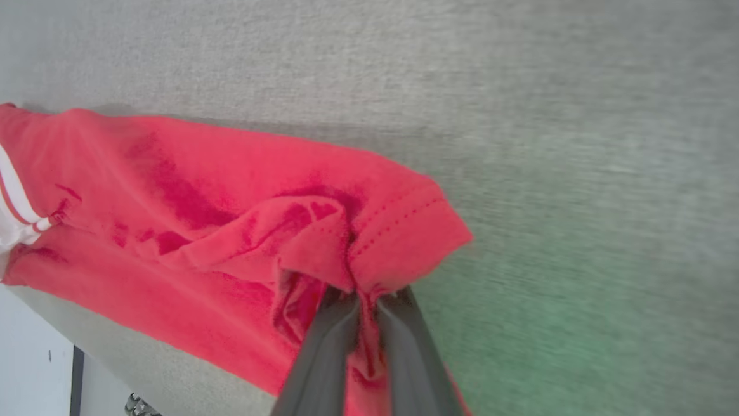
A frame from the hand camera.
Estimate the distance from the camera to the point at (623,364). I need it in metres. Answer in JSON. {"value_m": 0.099}
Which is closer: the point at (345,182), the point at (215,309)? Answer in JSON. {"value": "point at (345,182)"}
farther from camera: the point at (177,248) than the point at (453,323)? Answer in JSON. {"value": true}
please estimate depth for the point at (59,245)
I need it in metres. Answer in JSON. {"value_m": 0.219}
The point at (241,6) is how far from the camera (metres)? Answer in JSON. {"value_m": 0.158}
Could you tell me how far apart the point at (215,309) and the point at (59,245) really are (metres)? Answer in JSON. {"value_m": 0.165}
